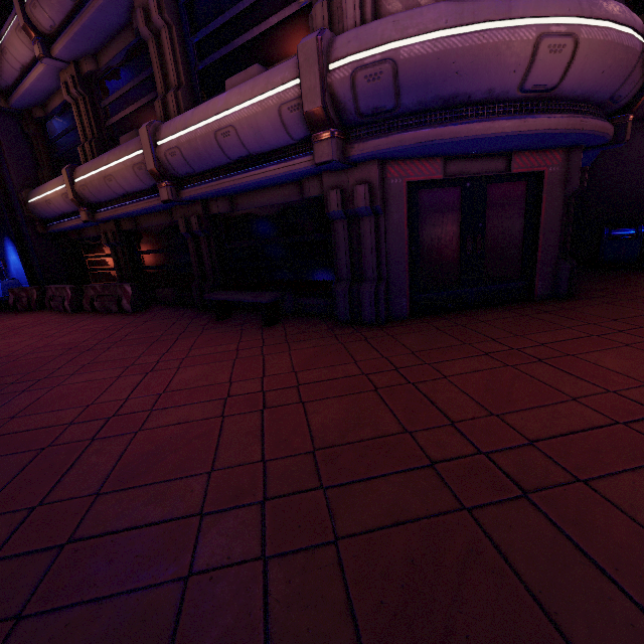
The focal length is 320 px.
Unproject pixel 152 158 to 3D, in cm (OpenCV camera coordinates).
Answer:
(-397, -382, 753)

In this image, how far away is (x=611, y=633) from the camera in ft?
4.74

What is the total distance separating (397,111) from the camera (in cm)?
479

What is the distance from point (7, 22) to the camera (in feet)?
32.8

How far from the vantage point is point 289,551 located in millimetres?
1961

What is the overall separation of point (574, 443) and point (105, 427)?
457 centimetres

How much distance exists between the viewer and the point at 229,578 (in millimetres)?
1843

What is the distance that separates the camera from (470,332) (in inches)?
212

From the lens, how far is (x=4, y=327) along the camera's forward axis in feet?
31.8

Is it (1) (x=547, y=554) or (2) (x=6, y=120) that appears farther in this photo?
(2) (x=6, y=120)

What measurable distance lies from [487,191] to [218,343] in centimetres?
594

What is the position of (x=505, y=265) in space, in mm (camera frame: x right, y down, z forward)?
(3821, -1183, 6699)

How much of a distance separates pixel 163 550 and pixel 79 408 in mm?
2919

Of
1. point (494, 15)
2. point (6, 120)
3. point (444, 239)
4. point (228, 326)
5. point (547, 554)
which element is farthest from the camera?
point (6, 120)

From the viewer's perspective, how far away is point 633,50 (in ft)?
15.2

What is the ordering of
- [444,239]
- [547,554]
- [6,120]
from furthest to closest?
[6,120] > [444,239] > [547,554]

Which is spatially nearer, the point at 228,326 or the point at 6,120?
the point at 228,326

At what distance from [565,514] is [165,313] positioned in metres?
9.69

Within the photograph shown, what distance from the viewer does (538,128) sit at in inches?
188

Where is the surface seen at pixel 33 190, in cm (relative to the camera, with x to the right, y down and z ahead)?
(-1145, -522, 1279)

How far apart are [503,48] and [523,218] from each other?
3263mm

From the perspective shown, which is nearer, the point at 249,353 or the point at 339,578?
the point at 339,578

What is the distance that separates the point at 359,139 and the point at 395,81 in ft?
3.04
